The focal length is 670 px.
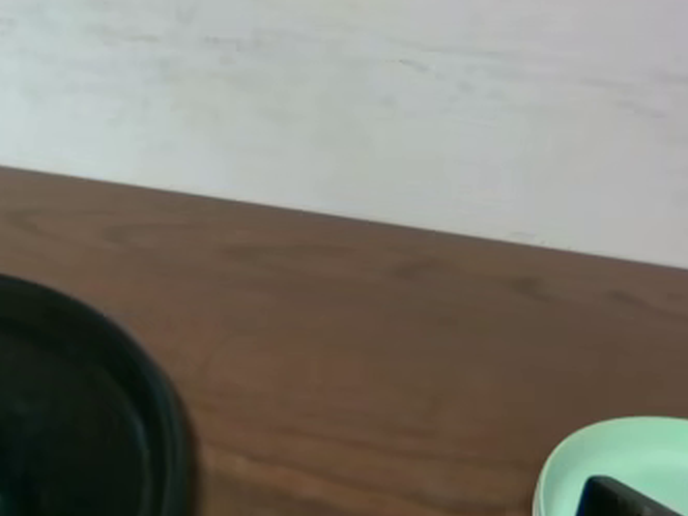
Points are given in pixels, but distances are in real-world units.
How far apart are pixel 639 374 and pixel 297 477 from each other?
0.798 ft

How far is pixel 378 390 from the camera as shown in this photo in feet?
1.300

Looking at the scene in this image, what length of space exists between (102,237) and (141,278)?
7.3 cm

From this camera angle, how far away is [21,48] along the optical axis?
1.879 feet

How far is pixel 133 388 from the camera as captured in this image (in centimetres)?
34.5

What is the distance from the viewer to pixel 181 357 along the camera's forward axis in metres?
0.396

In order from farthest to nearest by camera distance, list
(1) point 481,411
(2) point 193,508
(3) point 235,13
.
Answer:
(3) point 235,13 > (1) point 481,411 > (2) point 193,508

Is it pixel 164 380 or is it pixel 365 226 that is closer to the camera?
pixel 164 380

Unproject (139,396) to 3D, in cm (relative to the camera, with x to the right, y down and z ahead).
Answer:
(-10.7, 7.3, 33.9)

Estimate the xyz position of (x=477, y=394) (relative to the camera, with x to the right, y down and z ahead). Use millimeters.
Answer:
(76, 81, 409)

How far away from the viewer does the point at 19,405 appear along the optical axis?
326mm

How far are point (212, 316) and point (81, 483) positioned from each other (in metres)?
0.171

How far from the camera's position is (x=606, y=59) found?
0.532m

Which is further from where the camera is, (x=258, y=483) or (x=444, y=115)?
(x=444, y=115)

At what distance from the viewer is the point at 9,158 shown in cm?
62.4

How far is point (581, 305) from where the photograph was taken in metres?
0.523

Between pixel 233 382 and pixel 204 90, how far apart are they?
0.964 ft

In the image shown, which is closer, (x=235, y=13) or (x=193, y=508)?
(x=193, y=508)

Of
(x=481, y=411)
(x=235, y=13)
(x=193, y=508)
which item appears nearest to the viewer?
(x=193, y=508)

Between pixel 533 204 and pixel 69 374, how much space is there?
0.399m

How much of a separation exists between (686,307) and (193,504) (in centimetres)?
40.8

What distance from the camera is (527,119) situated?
1.826 feet

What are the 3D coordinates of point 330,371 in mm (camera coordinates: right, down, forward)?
(-9, 69, 406)
